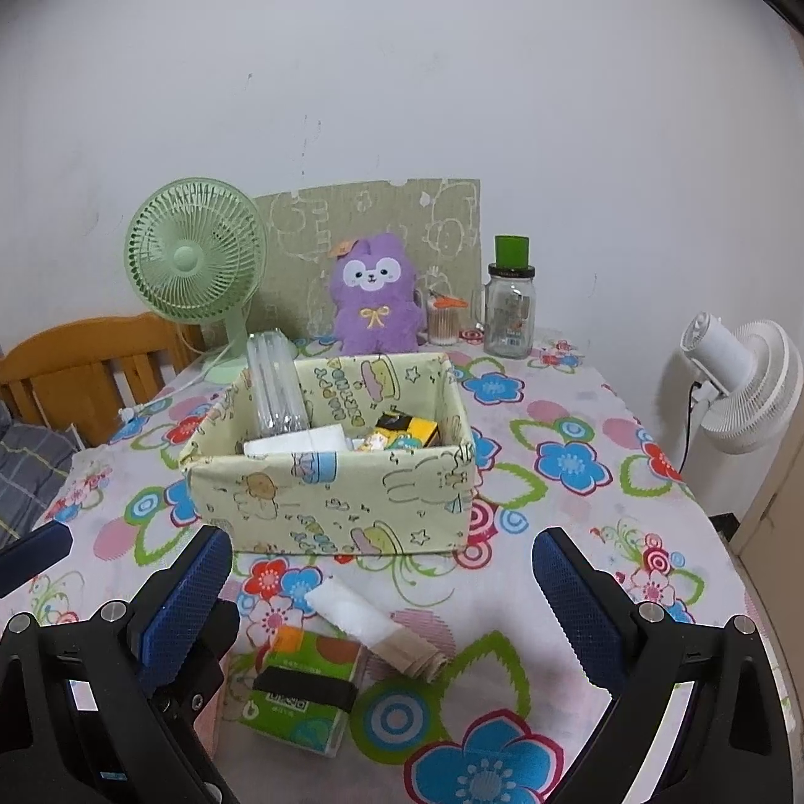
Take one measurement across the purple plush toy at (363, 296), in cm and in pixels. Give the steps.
Real size ≈ 12.8 cm
Edge pixels: (332, 300), (413, 290)
Apparent size = √((413 - 332)² + (300 - 290)²) = 82 px
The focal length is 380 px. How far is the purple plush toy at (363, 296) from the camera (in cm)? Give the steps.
Distance = focal length · real size / apparent size = 380 · 12.8 / 82 = 59.3 cm
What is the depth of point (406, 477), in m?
0.225
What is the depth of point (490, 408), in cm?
43.9
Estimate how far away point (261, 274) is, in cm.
48.7
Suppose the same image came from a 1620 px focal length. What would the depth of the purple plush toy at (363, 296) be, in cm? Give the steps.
Distance = focal length · real size / apparent size = 1620 · 12.8 / 82 = 252.9 cm
